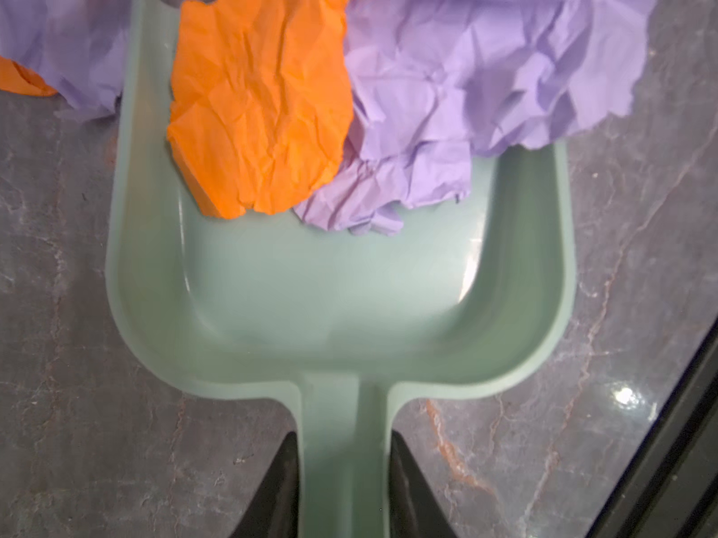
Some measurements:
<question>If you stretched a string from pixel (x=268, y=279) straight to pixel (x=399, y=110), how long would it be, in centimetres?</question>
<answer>Around 7.3 centimetres.</answer>
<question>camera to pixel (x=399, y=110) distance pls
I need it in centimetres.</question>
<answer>Around 9.3 centimetres.</answer>
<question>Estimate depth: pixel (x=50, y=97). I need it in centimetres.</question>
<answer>Around 11.5 centimetres.</answer>
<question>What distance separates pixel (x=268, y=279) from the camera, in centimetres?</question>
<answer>Around 11.7 centimetres.</answer>
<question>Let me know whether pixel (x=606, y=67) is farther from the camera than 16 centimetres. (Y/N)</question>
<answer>N.</answer>
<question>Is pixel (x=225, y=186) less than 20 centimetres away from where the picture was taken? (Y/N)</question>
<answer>Y.</answer>
